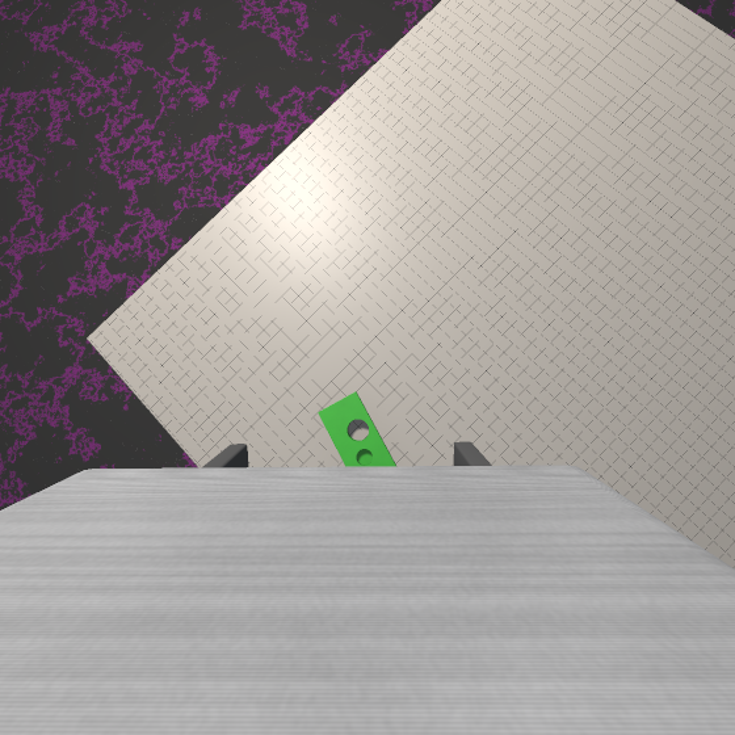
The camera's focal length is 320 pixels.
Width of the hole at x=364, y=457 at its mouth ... 0.025 m
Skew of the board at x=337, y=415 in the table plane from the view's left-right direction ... 61°
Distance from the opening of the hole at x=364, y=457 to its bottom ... 0.009 m
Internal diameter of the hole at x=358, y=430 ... 0.033 m
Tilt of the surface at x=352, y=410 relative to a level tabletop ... 0°
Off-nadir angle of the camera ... 8°
